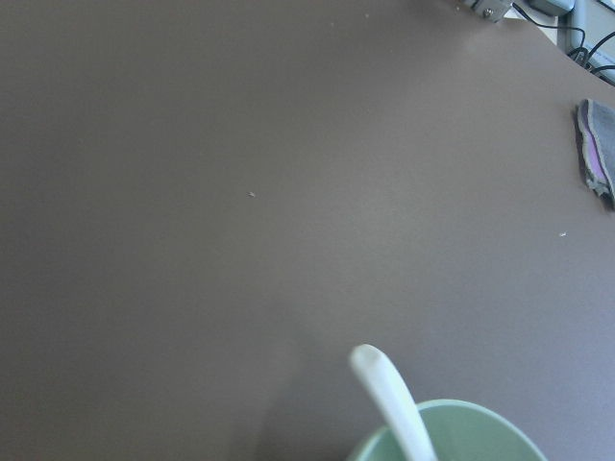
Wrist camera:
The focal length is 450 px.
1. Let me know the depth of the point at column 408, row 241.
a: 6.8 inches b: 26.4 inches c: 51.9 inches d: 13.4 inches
d
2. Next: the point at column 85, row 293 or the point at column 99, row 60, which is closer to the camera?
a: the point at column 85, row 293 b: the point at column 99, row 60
a
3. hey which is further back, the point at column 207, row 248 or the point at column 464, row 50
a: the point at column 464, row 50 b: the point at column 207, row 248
a
